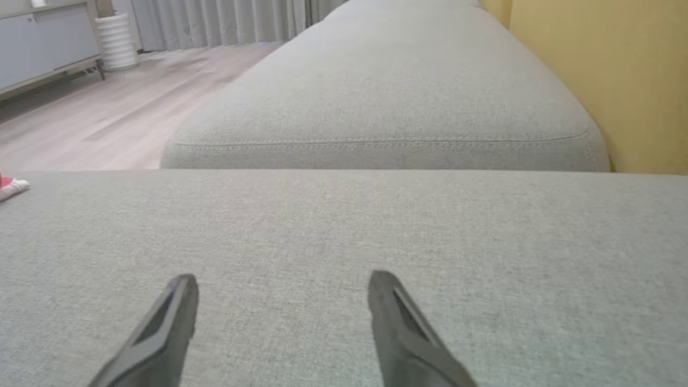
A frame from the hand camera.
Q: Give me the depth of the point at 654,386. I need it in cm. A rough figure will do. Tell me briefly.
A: About 14 cm.
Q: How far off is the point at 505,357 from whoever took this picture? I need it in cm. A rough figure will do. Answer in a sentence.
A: That's 15 cm.
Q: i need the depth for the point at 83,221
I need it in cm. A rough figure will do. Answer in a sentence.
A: It's roughly 27 cm from the lens.
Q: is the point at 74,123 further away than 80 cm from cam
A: yes
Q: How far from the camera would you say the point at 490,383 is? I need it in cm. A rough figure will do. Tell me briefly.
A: 14 cm from the camera.
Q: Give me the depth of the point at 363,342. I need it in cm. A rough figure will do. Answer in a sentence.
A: The camera is 16 cm from the point at 363,342.
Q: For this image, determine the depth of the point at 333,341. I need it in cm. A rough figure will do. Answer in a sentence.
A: I'd say 16 cm.
